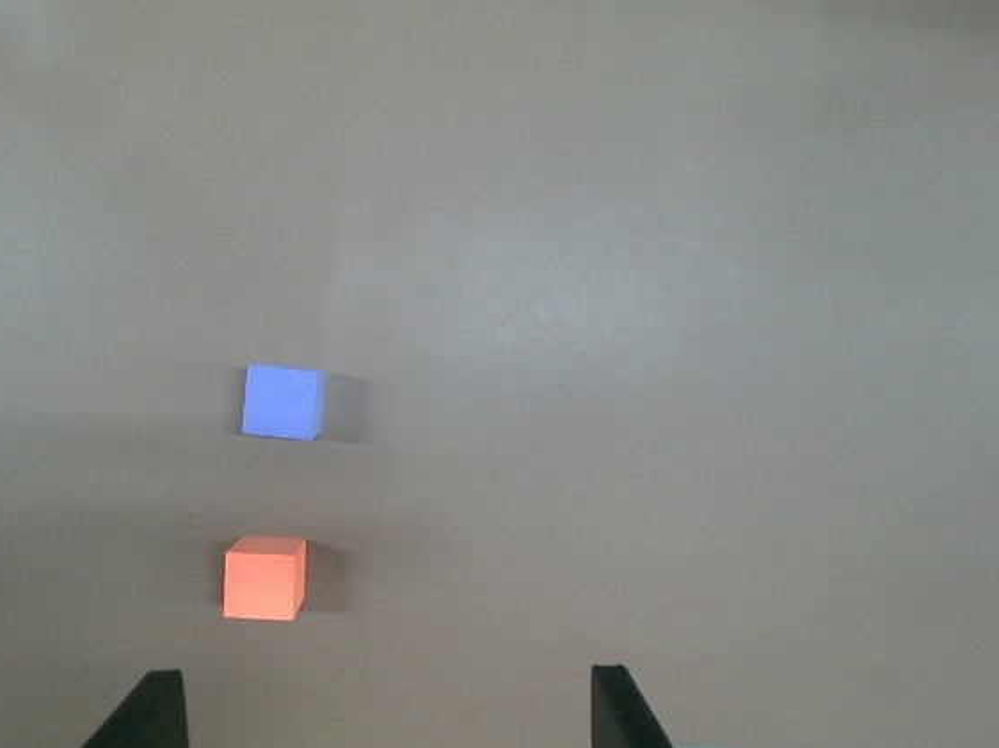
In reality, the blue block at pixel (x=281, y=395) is 2.6 in wide.
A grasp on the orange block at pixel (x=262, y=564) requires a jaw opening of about 2.7 in.
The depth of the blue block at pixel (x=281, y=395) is 23.5 in.
